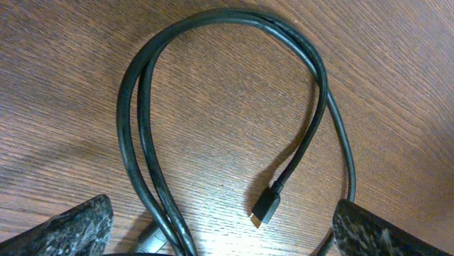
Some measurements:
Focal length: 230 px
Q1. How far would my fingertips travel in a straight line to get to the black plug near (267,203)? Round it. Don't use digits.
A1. three inches

